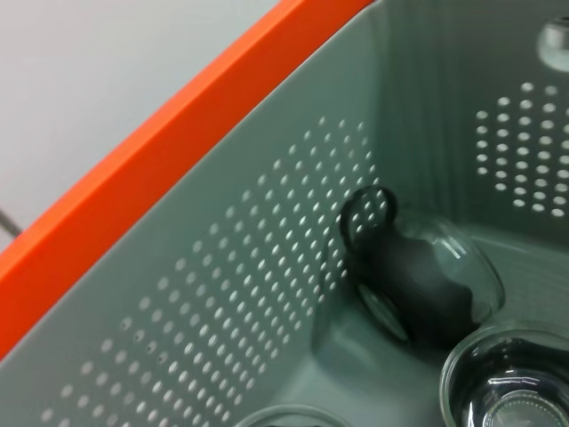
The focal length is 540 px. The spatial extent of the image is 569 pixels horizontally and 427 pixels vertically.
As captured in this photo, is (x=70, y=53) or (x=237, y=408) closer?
(x=70, y=53)

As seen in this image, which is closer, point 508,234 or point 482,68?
point 482,68

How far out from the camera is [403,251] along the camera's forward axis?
267mm

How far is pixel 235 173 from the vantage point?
0.717 ft

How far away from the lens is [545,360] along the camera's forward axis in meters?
0.259

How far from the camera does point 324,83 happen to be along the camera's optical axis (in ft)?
0.774

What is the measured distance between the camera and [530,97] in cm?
25.1

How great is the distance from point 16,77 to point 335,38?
13.3 centimetres

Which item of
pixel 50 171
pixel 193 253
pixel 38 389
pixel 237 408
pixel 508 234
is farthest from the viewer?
pixel 508 234

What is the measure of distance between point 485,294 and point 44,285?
0.651ft

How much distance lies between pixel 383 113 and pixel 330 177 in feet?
0.138

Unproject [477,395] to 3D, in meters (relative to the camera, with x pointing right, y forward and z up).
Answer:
(0.098, 0.269, -0.088)

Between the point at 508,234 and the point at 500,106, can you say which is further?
the point at 508,234

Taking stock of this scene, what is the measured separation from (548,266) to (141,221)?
239 millimetres

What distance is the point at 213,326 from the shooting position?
24.6 cm

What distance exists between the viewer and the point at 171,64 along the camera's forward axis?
276mm

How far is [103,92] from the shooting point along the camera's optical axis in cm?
25.5

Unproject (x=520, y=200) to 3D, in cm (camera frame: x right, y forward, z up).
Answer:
(13.4, 30.3, 0.9)

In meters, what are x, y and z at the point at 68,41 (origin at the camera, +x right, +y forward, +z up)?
(-0.090, 0.234, 0.075)

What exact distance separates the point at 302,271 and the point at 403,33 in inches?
4.92

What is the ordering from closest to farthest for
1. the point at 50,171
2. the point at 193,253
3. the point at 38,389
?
the point at 38,389
the point at 193,253
the point at 50,171

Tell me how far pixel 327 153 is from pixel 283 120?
3.8 cm

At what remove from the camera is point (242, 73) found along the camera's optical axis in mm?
202
